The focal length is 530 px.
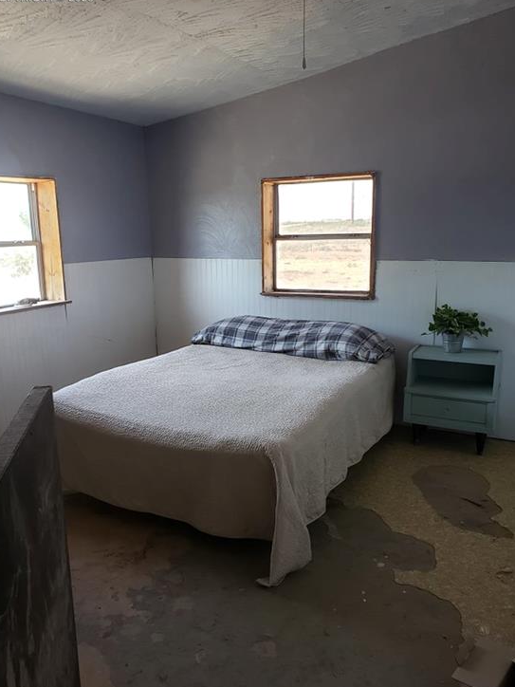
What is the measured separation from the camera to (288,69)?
3.60 meters

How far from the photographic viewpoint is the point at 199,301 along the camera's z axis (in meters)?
4.62

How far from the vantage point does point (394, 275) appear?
3744 millimetres

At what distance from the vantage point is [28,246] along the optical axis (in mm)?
3802

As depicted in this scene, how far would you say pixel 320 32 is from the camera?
3047 millimetres

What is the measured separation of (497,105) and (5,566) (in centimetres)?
356

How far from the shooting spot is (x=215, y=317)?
4.56 m

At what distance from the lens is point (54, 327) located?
385 centimetres

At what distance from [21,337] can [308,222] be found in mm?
2244

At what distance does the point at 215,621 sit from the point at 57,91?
3234mm

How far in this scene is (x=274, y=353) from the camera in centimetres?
375

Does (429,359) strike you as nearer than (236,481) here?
No

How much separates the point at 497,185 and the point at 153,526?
2.87 metres

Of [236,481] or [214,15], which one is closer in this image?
[236,481]

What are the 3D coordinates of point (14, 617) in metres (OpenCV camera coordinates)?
(-0.41, 0.46, 0.89)

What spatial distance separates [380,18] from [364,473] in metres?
2.63

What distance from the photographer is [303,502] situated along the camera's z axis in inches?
90.1

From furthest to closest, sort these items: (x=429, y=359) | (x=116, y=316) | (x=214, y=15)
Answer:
1. (x=116, y=316)
2. (x=429, y=359)
3. (x=214, y=15)

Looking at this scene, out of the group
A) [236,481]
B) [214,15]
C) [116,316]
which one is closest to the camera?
[236,481]

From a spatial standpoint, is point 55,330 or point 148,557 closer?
point 148,557

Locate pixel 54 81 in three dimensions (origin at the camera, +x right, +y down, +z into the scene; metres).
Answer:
(-1.24, -1.61, 3.22)

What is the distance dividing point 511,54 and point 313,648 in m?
3.38

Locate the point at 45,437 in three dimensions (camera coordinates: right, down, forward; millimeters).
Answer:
(-500, 223, 1254)
